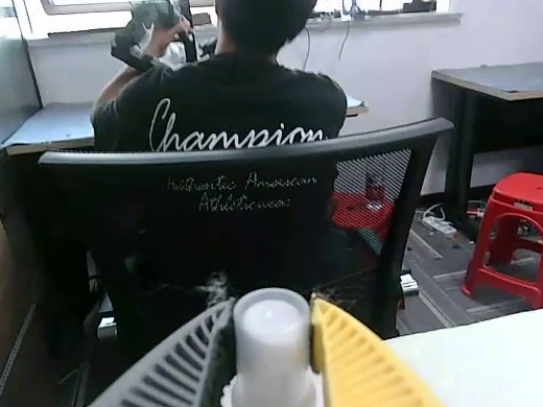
**Judge whether point 493,260 lies more than 150 cm away from the camera.**
Yes.

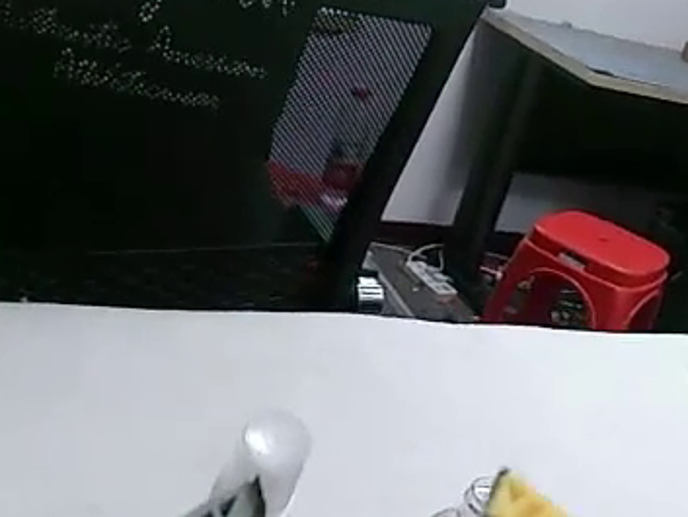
**Judge whether point 681,260 lies more than 500 cm away from the camera.**
No.

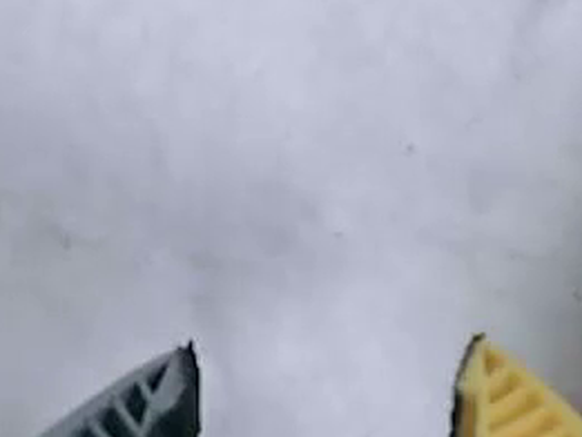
**Judge whether point 208,333 lies more than 37 cm away from the camera.**
No.

